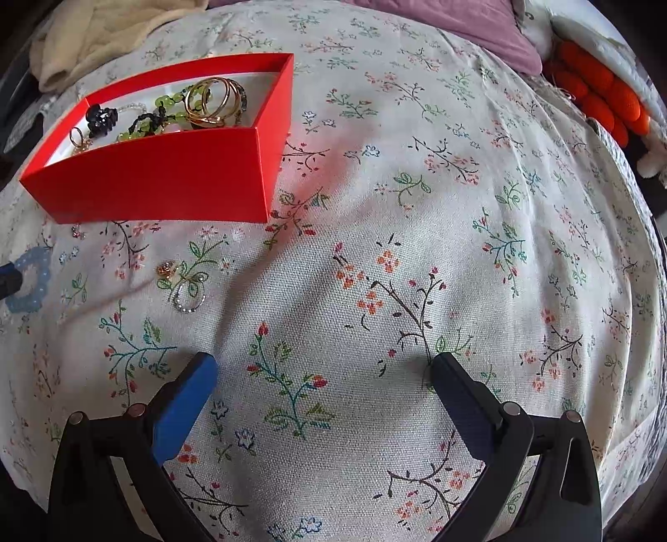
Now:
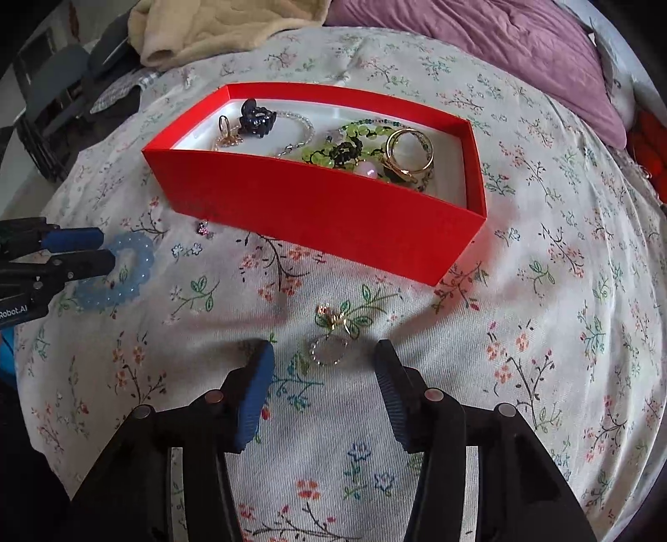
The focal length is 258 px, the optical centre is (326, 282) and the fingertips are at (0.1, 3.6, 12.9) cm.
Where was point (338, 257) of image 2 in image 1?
[172, 220]
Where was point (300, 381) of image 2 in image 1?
[157, 348]
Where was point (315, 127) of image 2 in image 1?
[147, 109]
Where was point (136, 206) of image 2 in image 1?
[35, 230]
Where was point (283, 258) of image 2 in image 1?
[129, 237]
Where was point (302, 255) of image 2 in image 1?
[142, 229]
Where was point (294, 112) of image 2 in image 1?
[135, 102]
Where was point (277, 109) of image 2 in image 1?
[122, 105]
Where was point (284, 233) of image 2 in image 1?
[132, 213]
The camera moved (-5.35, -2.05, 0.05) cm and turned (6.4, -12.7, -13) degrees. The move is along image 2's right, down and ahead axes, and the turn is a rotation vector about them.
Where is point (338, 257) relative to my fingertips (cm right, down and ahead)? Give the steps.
In image 1: (172, 220)
Lens distortion: too large to triangulate
Estimated depth: about 13.7 cm
Right of the camera = (x - centre x) * depth / focal length = (338 - 326) * 13.7 / 258 = 0.6 cm
Down from the camera = (y - centre y) * depth / focal length = (257 - 282) * 13.7 / 258 = -1.3 cm
Offset = (right, down, depth) - fingertips = (0.6, -1.3, 13.7) - (0.1, 3.6, 12.9) = (0.5, -4.9, 0.8) cm
Between the fingers? no
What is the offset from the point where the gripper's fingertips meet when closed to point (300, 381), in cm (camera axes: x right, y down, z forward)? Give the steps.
In image 1: (157, 348)
Lens distortion: too large to triangulate
Estimated depth: about 11.1 cm
Right of the camera: about -1.2 cm
Down from the camera: about 4.5 cm
Offset = (right, down, depth) - fingertips = (-1.2, 4.5, 11.1) - (0.1, 3.6, 12.9) = (-1.3, 0.9, -1.8) cm
Between the fingers? yes
